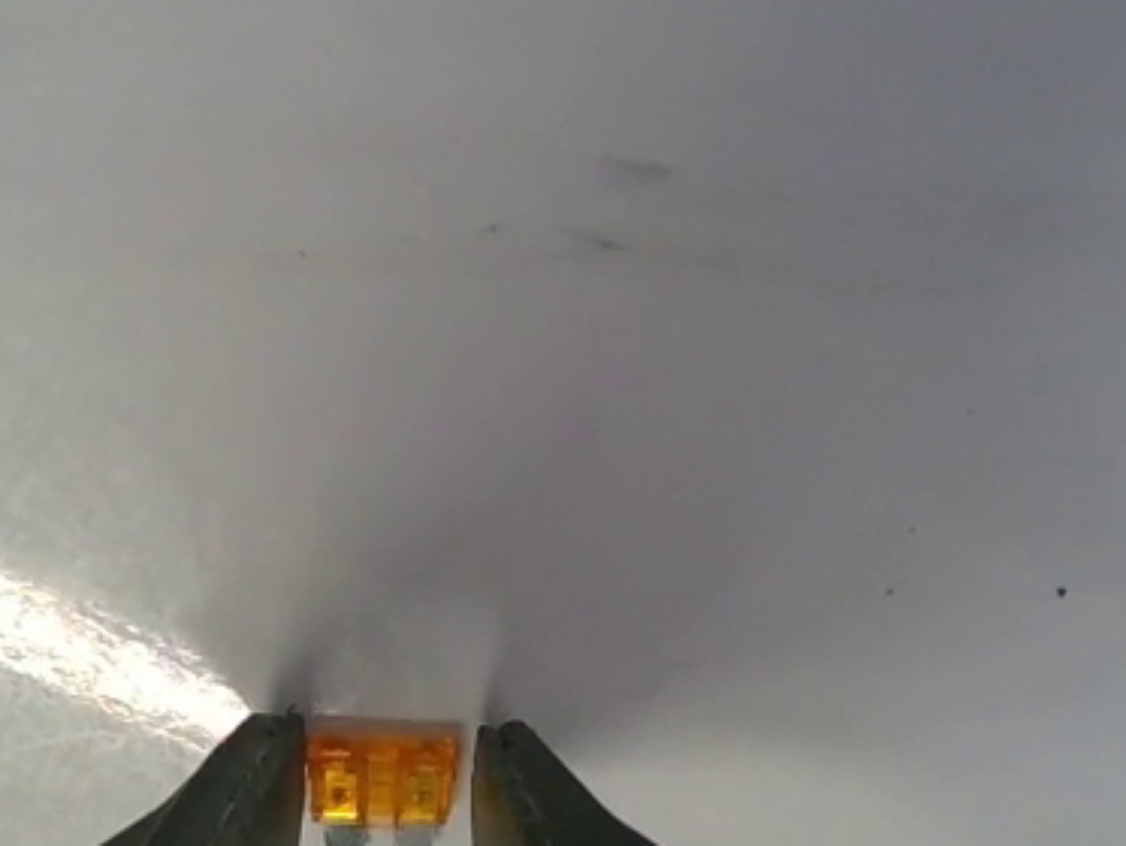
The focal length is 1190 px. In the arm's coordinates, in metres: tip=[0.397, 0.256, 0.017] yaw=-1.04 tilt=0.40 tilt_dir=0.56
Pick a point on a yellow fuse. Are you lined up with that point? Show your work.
Yellow fuse: pixel (381, 771)
Going straight down, the gripper lands at: (362, 740)
Gap right in the image ≈ 0.002 m
Gap up in the image ≈ -0.004 m
Image right, in the arm's axes = (cos(yaw), sin(yaw)) = (cos(-1.04), sin(-1.04)) = (0.506, -0.862)
Image up, in the arm's axes = (-sin(yaw), cos(yaw)) = (0.862, 0.506)
Move = gap right × image right + gap up × image up = 0.002 × (0.506, -0.862) + (-0.004) × (0.862, 0.506) = (-0.002, -0.004) m
Goal = tip + move = (0.397, 0.256) + (-0.002, -0.004) = (0.395, 0.252) m
Distance to move = √((-0.002)² + (-0.004)²) = 0.004 m
Lined up (within 0.02 m)? 0.004 < 0.02, so yes
